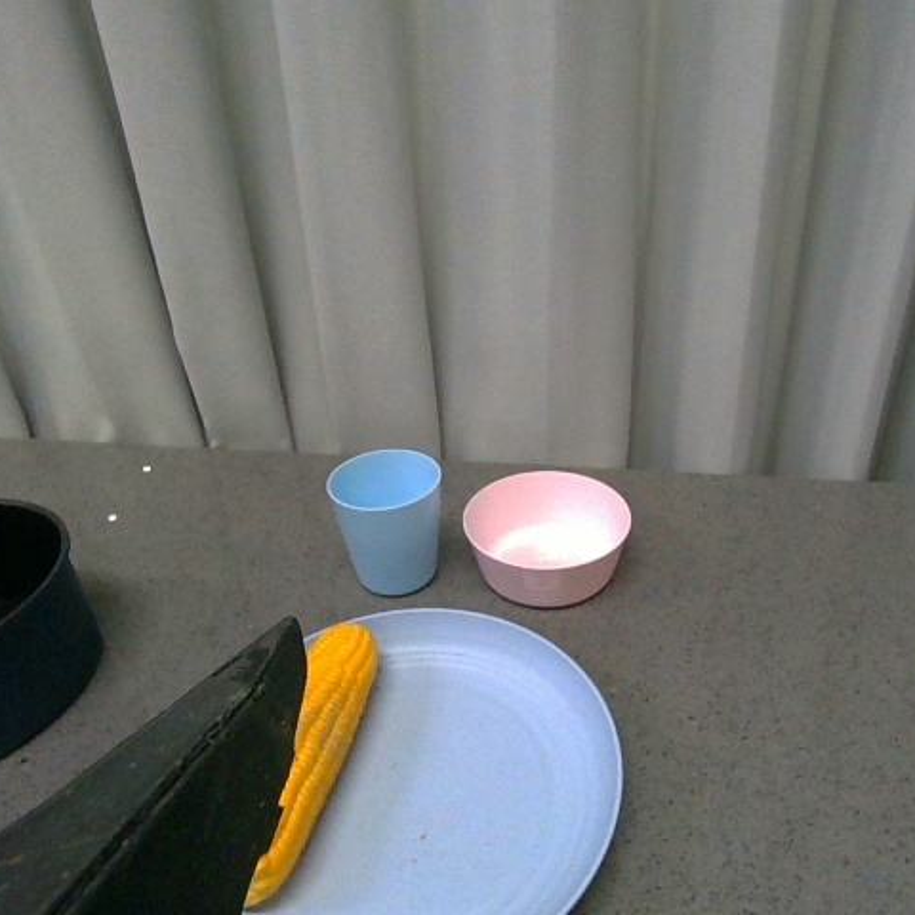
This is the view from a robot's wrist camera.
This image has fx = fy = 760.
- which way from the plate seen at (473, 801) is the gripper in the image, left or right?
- Right.
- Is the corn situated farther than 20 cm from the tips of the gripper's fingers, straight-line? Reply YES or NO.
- YES.
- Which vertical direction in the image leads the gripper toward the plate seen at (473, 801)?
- Down.
